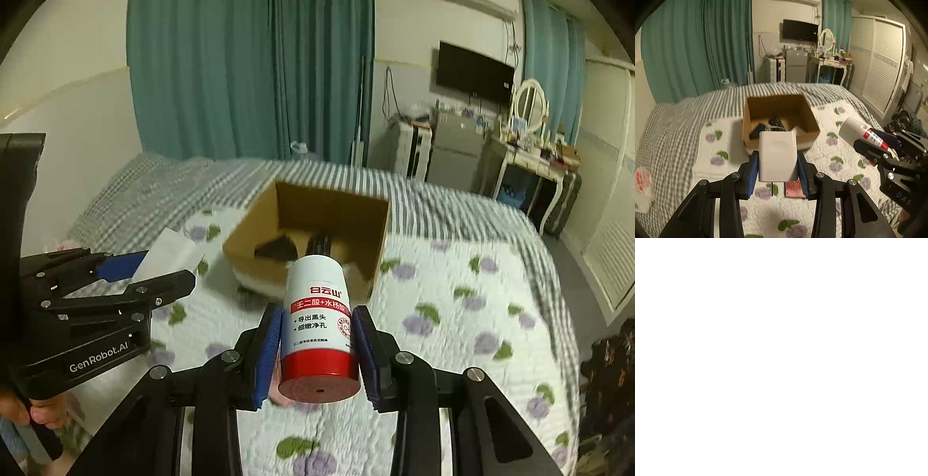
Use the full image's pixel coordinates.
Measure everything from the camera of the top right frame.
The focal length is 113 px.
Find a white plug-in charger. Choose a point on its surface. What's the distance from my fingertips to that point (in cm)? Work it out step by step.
Where the fingertips would meet: at (776, 154), depth ≈ 13.1 cm
White plug-in charger: at (778, 156), depth ≈ 10.6 cm
Ahead = object depth - fingertip depth = 10.6 - 13.1 = -2.5 cm
Right of the fingertips ≈ 0.1 cm
Down from the fingertips ≈ -0.5 cm
Distance = √(ahead² + right² + down²) = √((-2.5)² + 0.1² + (-0.5)²) = 2.6 cm
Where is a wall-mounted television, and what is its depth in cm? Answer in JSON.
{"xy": [799, 33], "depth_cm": 161.3}
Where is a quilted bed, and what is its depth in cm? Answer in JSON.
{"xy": [823, 161], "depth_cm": 34.8}
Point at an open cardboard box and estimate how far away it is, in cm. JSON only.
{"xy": [809, 117], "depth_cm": 38.0}
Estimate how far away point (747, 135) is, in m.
0.342
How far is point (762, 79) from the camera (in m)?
2.260
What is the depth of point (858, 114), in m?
0.499
